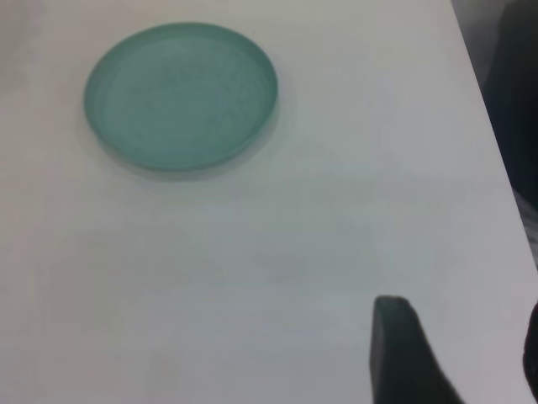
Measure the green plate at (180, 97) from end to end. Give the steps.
Physical size ≈ 20.4 cm
Opposite edges: (85, 96), (276, 96)
Apparent size = 276 - 85 = 191 px
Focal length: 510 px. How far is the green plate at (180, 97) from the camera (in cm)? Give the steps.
Distance from the camera = focal length * physical size / apparent size = 510 * 20.4 / 191 = 54.5 cm
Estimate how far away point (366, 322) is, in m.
0.44
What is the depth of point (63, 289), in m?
0.45
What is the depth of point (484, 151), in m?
0.53
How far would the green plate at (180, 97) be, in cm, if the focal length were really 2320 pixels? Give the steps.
Distance from the camera = focal length * physical size / apparent size = 2320 * 20.4 / 191 = 247.8 cm
